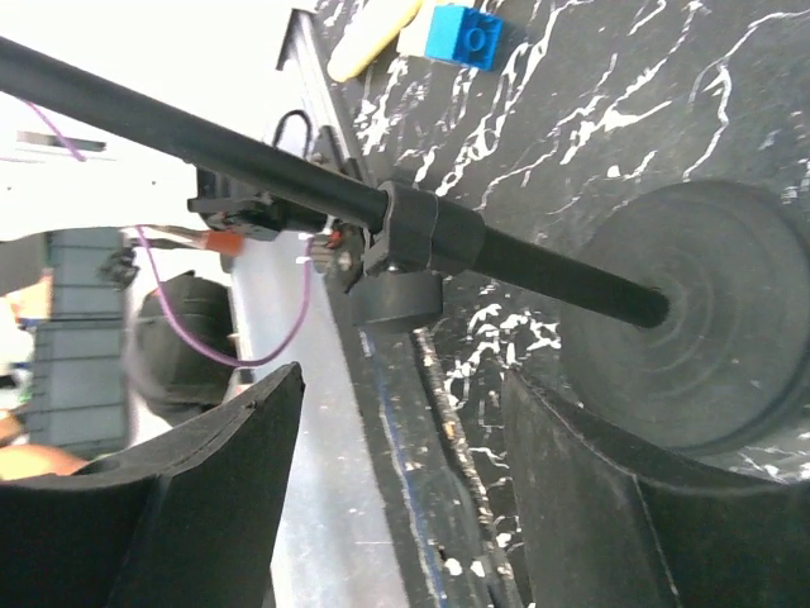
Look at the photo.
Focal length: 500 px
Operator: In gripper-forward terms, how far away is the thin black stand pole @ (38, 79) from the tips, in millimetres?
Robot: 24 mm.
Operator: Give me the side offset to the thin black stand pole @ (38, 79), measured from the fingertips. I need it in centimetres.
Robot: Left: 8 cm.
